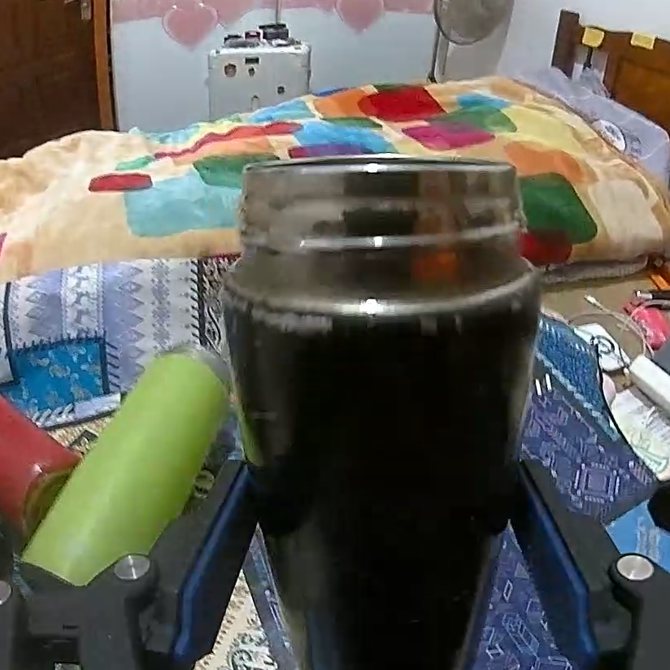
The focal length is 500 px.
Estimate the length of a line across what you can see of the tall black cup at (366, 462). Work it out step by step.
Actual size ≈ 5.0 cm
Edge pixels: (251, 462), (515, 462)
Size in the image = 515 − 251 = 264 px
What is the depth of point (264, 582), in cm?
23.8
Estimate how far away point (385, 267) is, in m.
0.07
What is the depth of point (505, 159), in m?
0.89
